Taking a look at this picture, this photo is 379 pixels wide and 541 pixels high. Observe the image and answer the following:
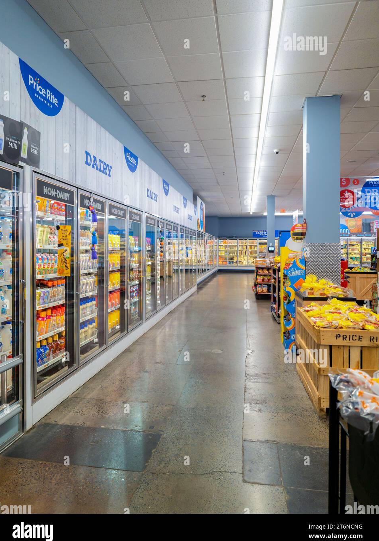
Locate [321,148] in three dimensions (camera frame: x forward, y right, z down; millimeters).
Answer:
(5362, 2139, -1969)

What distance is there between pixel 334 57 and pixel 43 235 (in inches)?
166

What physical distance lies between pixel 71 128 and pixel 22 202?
1.50 m

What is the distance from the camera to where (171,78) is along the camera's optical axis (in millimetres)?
4794

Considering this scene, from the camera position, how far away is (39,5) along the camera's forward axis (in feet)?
10.8

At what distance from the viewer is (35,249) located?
302cm

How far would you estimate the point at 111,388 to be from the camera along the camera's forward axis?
387 cm

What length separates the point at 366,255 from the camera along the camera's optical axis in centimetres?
1743

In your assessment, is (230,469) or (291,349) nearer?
(230,469)

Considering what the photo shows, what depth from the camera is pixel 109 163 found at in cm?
496

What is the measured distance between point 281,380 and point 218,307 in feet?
17.7

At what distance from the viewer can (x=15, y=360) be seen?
9.10 feet

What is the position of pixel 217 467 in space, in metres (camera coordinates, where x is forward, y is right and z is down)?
(2.43, 0.21, 1.44)

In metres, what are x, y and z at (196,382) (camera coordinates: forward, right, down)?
(4.00, 0.09, 1.36)

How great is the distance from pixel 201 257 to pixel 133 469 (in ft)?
45.7

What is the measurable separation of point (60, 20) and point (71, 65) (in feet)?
1.82

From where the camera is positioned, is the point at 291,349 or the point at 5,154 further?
the point at 291,349

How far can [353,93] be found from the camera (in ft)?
17.2

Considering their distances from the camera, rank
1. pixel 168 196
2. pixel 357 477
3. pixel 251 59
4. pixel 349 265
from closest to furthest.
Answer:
1. pixel 357 477
2. pixel 251 59
3. pixel 168 196
4. pixel 349 265

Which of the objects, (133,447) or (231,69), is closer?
(133,447)

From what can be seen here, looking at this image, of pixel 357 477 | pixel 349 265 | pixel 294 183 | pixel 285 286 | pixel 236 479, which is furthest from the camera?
pixel 349 265

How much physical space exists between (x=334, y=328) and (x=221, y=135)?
541cm

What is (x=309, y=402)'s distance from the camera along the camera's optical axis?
3.49 m
